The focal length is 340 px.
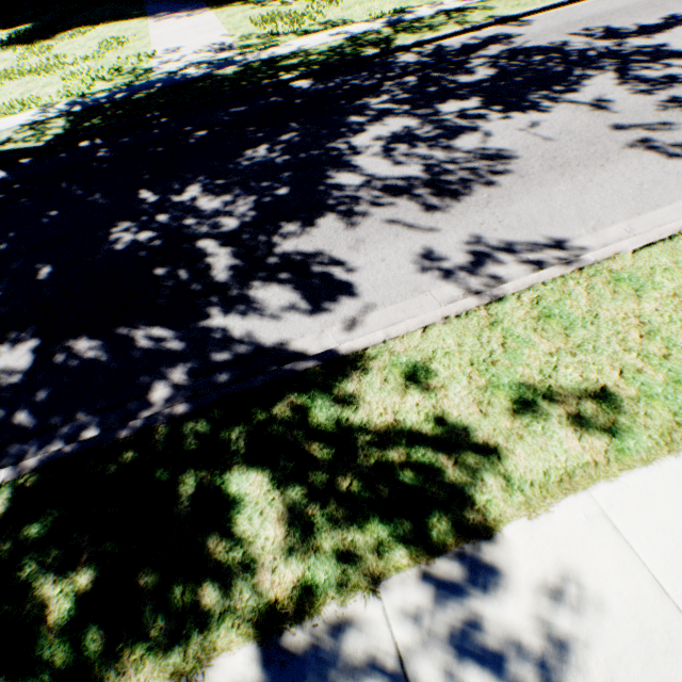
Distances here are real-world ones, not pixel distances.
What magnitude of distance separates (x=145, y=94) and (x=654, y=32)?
42.9 ft

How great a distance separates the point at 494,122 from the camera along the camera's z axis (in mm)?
6418

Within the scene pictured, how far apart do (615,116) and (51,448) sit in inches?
379

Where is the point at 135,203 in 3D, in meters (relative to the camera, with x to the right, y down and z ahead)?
(-3.82, -2.57, 6.36)

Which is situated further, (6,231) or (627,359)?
(6,231)

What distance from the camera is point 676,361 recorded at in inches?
123

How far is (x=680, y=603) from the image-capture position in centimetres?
219

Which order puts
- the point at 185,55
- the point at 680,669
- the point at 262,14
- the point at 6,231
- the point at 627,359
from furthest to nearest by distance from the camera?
the point at 262,14 → the point at 185,55 → the point at 6,231 → the point at 627,359 → the point at 680,669

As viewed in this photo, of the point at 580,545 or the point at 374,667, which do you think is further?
the point at 580,545

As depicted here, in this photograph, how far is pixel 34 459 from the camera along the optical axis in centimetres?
338

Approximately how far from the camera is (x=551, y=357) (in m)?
3.31

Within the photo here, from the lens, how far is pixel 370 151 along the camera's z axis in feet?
20.9

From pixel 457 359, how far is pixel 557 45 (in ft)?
31.8

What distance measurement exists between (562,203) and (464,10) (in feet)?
33.7

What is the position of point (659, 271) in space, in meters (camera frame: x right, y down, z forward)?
(3.51, -0.77, 3.76)

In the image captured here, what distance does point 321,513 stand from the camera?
277 centimetres

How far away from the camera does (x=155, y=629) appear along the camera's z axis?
246 cm

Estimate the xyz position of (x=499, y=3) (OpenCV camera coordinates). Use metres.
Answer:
(4.92, -10.49, 10.60)

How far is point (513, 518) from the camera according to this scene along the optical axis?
2.58 m

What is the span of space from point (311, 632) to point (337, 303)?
3127mm

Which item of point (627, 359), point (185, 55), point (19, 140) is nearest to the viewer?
point (627, 359)

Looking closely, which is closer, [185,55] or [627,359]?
[627,359]

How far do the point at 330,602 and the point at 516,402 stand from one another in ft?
7.28
